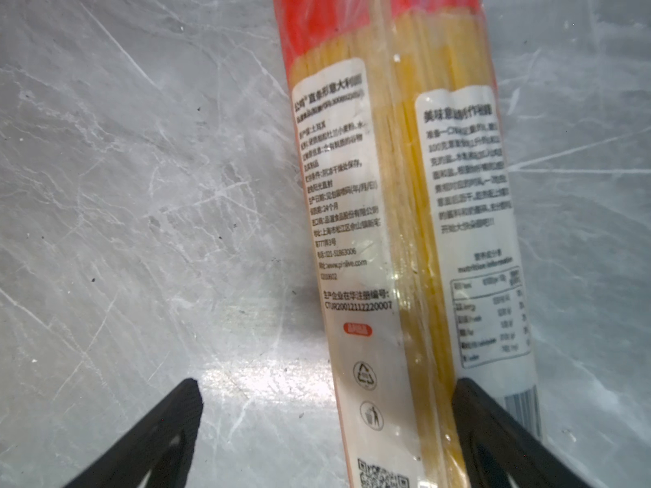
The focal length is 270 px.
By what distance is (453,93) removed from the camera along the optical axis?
3.79 inches

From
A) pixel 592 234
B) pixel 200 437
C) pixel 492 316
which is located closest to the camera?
pixel 492 316

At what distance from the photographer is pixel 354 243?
10.7 cm

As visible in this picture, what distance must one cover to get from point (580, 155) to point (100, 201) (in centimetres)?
24.1

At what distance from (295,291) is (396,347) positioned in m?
0.06

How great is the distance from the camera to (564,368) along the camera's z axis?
0.12 metres

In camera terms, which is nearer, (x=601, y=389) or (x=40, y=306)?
(x=601, y=389)

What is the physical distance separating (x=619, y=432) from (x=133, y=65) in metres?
0.29

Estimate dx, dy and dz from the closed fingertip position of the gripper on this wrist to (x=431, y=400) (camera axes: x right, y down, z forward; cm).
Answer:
(3.8, 0.5, 0.5)

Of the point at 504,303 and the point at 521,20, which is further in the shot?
the point at 521,20

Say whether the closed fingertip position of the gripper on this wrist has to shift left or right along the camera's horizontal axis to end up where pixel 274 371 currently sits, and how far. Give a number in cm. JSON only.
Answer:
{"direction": "left", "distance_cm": 2.7}

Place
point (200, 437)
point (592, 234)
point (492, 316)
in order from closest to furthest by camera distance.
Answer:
1. point (492, 316)
2. point (592, 234)
3. point (200, 437)

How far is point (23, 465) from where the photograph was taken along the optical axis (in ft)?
0.57

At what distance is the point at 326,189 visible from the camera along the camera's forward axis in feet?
0.36

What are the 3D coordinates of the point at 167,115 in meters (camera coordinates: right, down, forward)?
(-0.084, -0.064, 0.146)

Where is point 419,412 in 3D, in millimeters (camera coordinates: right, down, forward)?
(35, 58, 102)

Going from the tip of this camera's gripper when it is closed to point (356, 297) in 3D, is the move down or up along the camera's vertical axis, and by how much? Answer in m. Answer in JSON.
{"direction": "up", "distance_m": 0.028}

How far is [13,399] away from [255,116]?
0.711ft

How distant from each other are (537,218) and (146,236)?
0.20 m

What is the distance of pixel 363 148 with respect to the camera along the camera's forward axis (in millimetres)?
102

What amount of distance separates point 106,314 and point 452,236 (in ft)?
0.60

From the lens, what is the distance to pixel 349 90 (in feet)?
0.34

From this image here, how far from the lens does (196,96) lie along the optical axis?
0.14 m

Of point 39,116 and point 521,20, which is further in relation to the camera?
point 39,116

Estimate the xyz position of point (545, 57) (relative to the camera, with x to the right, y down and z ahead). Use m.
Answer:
(0.097, -0.077, 0.117)

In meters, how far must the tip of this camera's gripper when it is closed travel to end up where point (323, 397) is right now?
0.05

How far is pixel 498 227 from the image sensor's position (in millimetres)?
96
